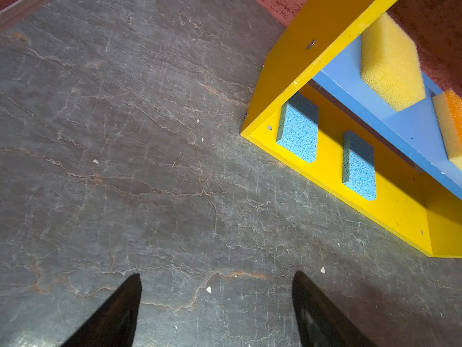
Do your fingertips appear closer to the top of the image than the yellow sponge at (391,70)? No.
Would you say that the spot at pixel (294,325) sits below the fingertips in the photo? Yes.
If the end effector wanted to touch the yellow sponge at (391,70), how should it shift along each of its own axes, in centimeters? Using the gripper's own axes, the move from the fingertips to the yellow sponge at (391,70) is 19.1 cm to the right, 8.5 cm up and 17.1 cm forward.
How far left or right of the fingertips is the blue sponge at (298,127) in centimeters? Roughly 14.8 cm to the right for the blue sponge at (298,127).
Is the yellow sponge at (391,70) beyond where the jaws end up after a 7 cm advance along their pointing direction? yes
